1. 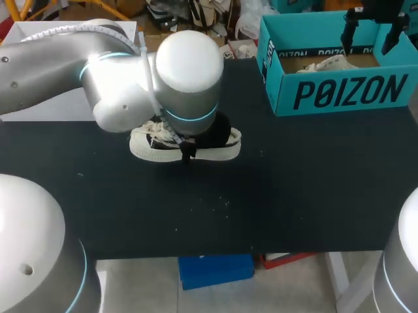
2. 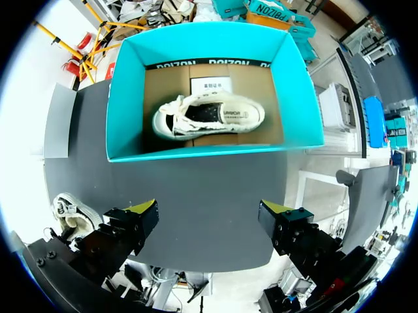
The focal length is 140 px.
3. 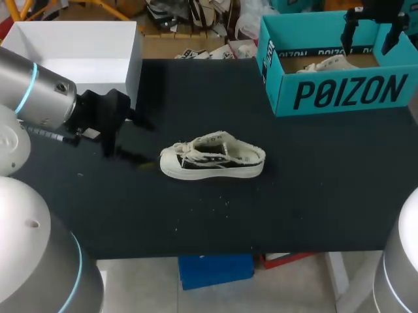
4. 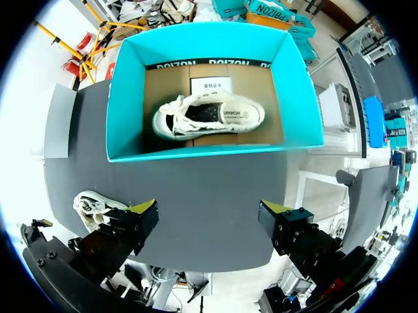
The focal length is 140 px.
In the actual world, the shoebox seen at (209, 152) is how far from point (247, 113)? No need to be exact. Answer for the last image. 17 cm
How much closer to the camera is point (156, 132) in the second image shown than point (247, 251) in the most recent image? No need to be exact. 6 cm
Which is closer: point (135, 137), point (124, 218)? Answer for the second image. point (124, 218)
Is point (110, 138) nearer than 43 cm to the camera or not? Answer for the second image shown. yes
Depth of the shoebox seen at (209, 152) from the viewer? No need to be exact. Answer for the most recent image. 19 cm
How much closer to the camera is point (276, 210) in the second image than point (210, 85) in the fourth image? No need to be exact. 25 cm
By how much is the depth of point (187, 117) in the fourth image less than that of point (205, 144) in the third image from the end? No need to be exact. 7 cm
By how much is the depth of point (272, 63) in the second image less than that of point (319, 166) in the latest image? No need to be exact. 58 cm
